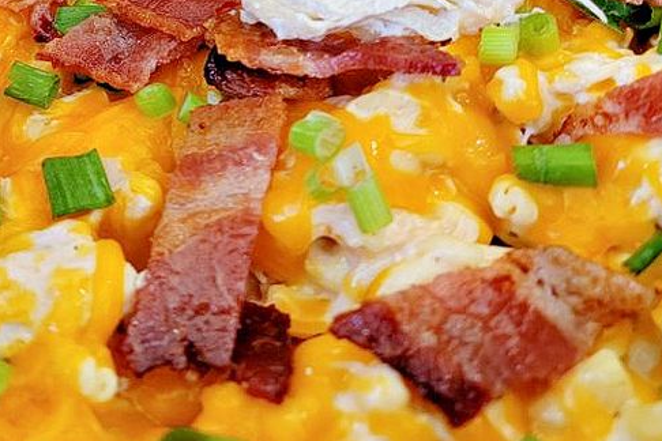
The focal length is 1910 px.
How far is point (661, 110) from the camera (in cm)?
34.4
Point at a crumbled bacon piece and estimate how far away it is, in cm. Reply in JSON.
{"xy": [495, 327], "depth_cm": 32.3}
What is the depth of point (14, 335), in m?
0.330
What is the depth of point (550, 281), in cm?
32.8
